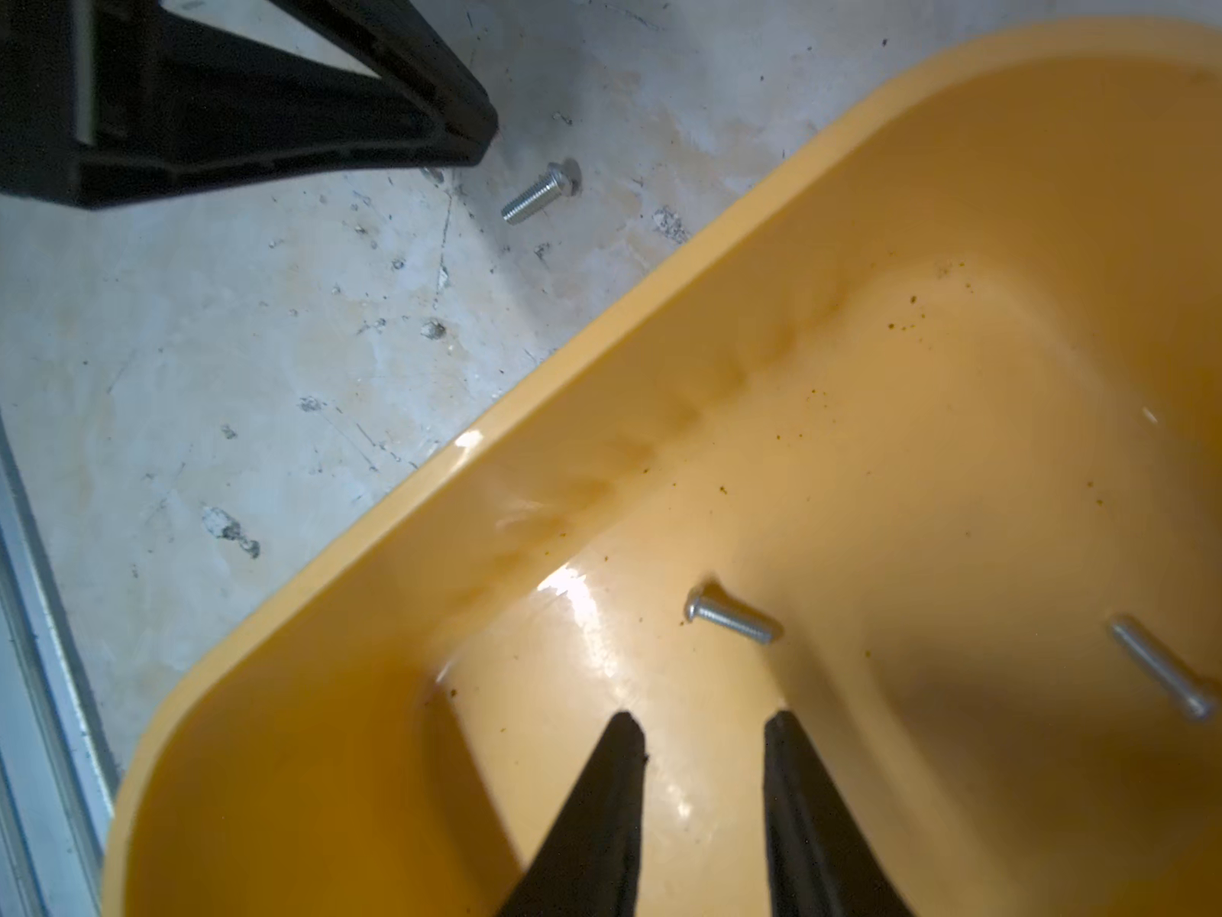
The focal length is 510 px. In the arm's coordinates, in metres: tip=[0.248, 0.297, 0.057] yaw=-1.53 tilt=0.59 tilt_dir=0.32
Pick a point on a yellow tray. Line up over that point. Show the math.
Yellow tray: pixel (998, 393)
Spot straight below the gripper: (705, 670)
Offset right in the picture ≈ 0.074 m
Offset up in the picture ≈ 0.068 m
Picture right, in the arm's axes = (cos(yaw), sin(yaw)) = (cos(-1.53), sin(-1.53)) = (0.041, -0.999)
Picture up, in the arm's axes = (-sin(yaw), cos(yaw)) = (0.999, 0.041)
Move = offset right × picture right + offset up × picture up = 0.074 × (0.041, -0.999) + 0.068 × (0.999, 0.041) = (0.071, -0.071) m
Goal = tip + move = (0.248, 0.297) + (0.071, -0.071) = (0.319, 0.226) m
Distance to move = √(0.071² + (-0.071)²) = 0.100 m
Lined up already (within 0.02 m)? 0.100 ≥ 0.02, so no
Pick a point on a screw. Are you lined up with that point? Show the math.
Screw: pixel (555, 186)
Spot straight below the gripper: (705, 670)
Offset right in the picture ≈ -0.046 m
Offset up in the picture ≈ 0.131 m
Picture right, in the arm's axes = (cos(yaw), sin(yaw)) = (cos(-1.53), sin(-1.53)) = (0.041, -0.999)
Picture up, in the arm's axes = (-sin(yaw), cos(yaw)) = (0.999, 0.041)
Move = offset right × picture right + offset up × picture up = -0.046 × (0.041, -0.999) + 0.131 × (0.999, 0.041) = (0.129, 0.051) m
Goal = tip + move = (0.248, 0.297) + (0.129, 0.051) = (0.377, 0.348) m
Distance to move = √(0.129² + 0.051²) = 0.139 m
Lined up (within 0.02 m)? 0.139 ≥ 0.02, so no
